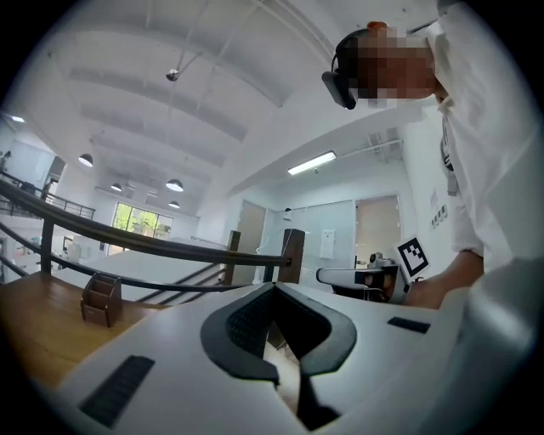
The photo places the spot at <388, 198> at a depth of 2.15 m.
The photo places the spot at <236, 168> at a depth of 2.76 m.
The photo places the spot at <190, 142> at a depth of 3.15 m.
The photo places the spot at <251, 133> at a depth of 2.76 m.
The photo places the spot at <346, 236> at a depth of 2.63 m.
The photo places the spot at <255, 258> at a depth of 0.87 m.
The depth of the spot at <273, 166> is 1.72 m.
The direct distance between the spot at <236, 168> and the spot at <273, 166> works out to 1.39 m.
